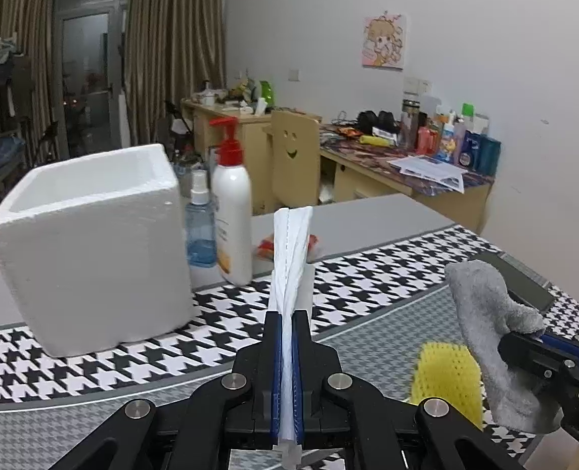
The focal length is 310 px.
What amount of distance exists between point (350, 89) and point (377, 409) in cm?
186.2

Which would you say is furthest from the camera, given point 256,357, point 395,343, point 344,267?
point 344,267

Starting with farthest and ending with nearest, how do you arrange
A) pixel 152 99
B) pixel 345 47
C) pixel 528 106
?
1. pixel 152 99
2. pixel 345 47
3. pixel 528 106

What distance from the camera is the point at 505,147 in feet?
3.180

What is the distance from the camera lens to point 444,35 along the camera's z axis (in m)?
1.041

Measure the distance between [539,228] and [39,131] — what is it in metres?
4.219

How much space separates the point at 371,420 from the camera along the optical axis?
0.062 meters

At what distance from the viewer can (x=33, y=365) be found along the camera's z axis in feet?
0.728

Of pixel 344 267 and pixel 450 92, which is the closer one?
pixel 344 267

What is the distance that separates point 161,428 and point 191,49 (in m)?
3.880

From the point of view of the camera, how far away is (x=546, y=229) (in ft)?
2.864

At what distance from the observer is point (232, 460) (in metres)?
0.187

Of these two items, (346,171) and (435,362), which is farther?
(346,171)

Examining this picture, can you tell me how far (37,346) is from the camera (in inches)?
9.60

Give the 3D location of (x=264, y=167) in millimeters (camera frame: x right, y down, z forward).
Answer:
(-156, -418, 1900)

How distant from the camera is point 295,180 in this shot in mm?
1277

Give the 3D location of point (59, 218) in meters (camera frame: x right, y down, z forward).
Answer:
(-0.173, -0.013, 0.189)

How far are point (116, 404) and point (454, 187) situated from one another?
929mm

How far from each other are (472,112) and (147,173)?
48.76 inches

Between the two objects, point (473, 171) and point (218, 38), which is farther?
point (218, 38)

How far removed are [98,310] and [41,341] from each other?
7.9 centimetres

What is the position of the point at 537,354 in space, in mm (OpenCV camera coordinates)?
(137, 65, 121)

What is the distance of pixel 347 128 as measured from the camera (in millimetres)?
1365
